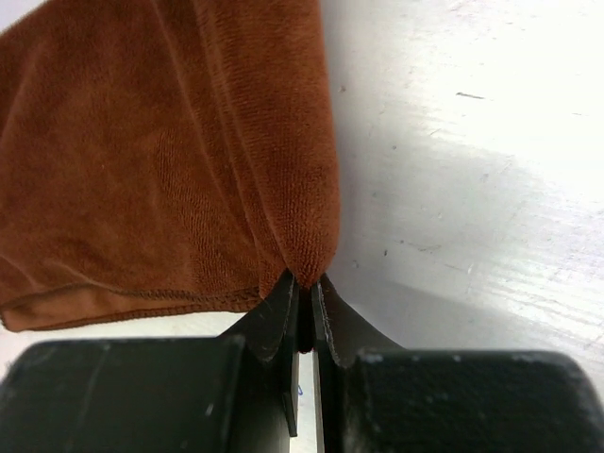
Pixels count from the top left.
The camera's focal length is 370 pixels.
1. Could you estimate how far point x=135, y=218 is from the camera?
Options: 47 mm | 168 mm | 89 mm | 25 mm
168 mm
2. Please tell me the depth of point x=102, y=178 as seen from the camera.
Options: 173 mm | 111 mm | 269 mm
173 mm
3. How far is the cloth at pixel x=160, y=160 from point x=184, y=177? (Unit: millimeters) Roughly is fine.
14 mm
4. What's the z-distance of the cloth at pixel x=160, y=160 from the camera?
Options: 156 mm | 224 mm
156 mm
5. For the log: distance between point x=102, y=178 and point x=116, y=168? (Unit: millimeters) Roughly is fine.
11 mm
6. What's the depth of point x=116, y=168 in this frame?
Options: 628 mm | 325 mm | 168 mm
168 mm
